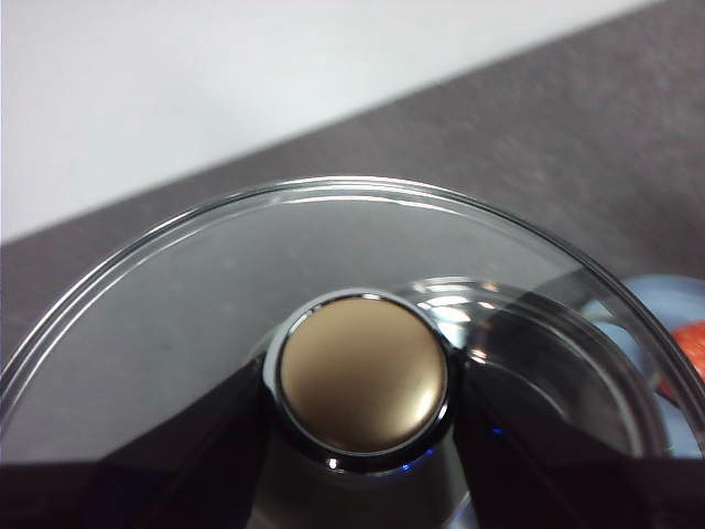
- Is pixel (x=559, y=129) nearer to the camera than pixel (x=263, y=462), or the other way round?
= pixel (x=263, y=462)
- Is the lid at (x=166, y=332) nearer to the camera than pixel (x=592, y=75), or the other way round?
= lid at (x=166, y=332)
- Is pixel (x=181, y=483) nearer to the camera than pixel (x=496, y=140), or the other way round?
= pixel (x=181, y=483)
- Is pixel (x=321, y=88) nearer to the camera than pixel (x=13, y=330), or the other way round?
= pixel (x=13, y=330)
